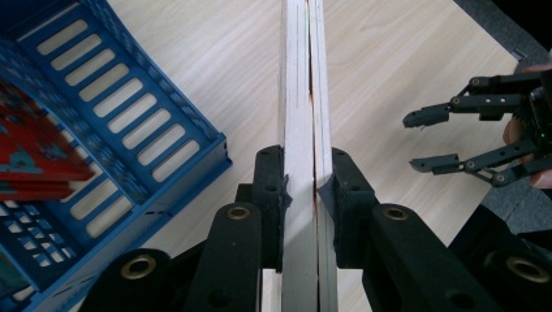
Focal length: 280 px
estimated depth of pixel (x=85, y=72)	310 mm
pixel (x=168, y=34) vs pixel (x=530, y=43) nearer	pixel (x=168, y=34)
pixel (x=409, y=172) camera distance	339 mm
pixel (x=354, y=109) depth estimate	344 mm
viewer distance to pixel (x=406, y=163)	340 mm
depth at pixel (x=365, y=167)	333 mm
